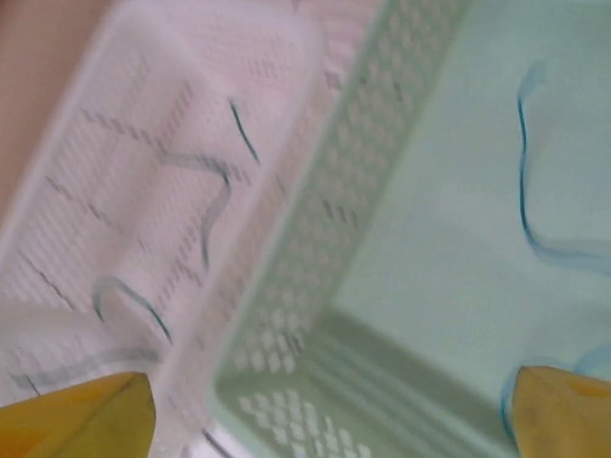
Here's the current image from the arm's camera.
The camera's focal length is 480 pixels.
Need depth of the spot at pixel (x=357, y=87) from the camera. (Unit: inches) 11.5 in.
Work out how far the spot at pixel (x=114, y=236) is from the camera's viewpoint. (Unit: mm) 492 mm.
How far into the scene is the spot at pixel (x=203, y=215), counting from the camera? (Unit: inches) 17.1 in.
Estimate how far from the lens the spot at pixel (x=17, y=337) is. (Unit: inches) 17.1 in.
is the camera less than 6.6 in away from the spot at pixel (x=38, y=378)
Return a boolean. False
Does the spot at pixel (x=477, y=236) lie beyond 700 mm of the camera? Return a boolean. False
